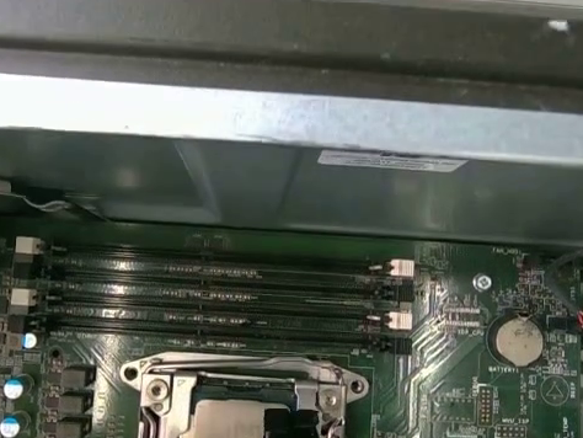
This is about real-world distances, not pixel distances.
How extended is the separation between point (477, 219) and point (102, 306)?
14.9 centimetres

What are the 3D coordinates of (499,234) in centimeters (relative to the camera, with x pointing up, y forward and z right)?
(-0.6, 19.6, 8.1)

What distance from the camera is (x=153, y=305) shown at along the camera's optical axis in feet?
0.650

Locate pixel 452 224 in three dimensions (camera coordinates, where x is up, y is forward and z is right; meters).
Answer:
(-0.002, 0.183, 0.058)

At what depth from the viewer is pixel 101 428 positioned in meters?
0.190

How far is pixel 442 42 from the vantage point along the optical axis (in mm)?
63

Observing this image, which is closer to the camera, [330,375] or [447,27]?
[447,27]

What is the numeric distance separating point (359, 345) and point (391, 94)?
0.154 m

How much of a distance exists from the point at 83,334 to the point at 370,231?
126mm

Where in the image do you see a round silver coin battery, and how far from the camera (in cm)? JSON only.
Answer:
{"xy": [512, 340], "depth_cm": 20.5}

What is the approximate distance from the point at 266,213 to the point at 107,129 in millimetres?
123

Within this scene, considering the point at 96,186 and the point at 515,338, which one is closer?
the point at 96,186

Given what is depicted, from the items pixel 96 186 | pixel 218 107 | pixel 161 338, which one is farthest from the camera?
pixel 161 338

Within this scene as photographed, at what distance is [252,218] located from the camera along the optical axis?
7.42 inches

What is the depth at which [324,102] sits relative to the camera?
0.202 ft

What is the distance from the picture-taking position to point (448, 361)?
207mm

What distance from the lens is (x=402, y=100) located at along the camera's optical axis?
0.062 meters

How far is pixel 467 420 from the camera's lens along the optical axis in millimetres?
204
